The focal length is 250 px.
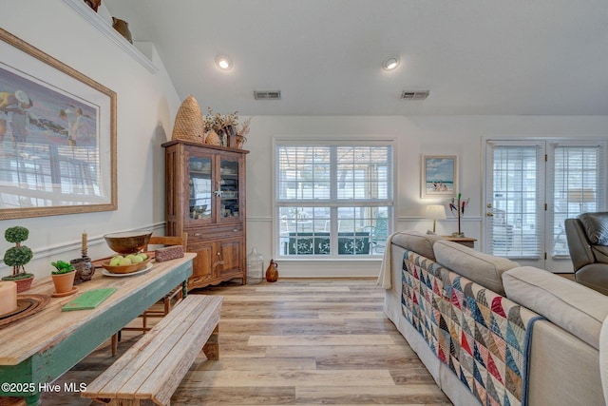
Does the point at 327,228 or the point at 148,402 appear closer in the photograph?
the point at 148,402

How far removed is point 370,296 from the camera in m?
3.05

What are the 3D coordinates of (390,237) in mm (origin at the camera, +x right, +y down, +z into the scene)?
(830, 327, 2408)

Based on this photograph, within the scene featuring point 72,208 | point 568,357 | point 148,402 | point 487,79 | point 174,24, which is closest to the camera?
point 568,357

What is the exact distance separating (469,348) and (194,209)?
9.15 ft

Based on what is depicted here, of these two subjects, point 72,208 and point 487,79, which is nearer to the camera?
point 72,208

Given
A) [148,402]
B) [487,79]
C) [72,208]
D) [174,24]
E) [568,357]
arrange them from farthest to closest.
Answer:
[487,79]
[174,24]
[72,208]
[148,402]
[568,357]

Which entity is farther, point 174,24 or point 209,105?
point 209,105

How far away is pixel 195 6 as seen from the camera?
8.42 ft

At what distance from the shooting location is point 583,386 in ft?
2.56

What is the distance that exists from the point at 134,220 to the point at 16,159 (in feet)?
3.74

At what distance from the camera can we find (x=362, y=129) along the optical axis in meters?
3.82

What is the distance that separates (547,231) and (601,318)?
4.15 metres

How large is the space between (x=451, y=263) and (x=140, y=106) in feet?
10.1

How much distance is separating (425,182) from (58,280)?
4.03 metres

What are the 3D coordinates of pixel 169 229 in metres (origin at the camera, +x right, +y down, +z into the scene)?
(-1.55, 0.31, 2.90)

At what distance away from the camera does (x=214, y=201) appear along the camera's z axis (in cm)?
310

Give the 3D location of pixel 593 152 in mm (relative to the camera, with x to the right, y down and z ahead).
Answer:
(4423, -770, 3855)

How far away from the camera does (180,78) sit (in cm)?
324

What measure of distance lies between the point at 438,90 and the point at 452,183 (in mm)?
1351

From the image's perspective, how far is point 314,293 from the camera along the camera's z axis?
315cm

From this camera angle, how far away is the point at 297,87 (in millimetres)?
3395

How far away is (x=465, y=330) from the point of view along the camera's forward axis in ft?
4.33
